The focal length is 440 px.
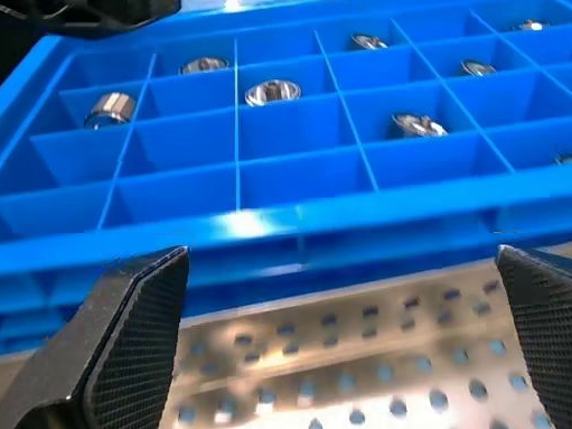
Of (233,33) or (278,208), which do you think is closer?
(278,208)

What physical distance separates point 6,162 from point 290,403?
0.552 ft

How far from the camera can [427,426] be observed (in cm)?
15.2

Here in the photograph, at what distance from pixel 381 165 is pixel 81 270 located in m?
0.132

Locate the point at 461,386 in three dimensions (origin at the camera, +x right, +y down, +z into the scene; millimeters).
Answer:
(65, 64, 161)

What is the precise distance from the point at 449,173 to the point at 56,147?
0.201 metres

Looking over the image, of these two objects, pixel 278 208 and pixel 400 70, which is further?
pixel 400 70

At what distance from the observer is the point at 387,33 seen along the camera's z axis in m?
0.311

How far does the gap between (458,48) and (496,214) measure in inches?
6.23

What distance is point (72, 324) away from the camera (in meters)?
0.068

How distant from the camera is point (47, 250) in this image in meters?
0.146

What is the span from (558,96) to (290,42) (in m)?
0.170

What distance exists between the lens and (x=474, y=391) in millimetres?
159

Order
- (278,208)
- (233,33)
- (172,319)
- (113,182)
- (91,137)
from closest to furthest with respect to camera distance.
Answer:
(172,319) < (278,208) < (113,182) < (91,137) < (233,33)

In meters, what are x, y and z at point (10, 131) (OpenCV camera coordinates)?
(-0.138, -0.041, 0.222)

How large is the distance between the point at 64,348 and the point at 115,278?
0.056ft

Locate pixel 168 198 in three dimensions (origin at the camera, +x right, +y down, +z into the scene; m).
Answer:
(-0.053, -0.007, 0.201)

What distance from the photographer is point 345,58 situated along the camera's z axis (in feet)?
0.882

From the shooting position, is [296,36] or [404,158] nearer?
[404,158]

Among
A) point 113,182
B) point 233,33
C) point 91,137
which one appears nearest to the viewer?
point 113,182

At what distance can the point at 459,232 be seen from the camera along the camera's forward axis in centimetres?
15.8

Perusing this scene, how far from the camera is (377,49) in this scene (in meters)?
0.268

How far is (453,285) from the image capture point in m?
0.155
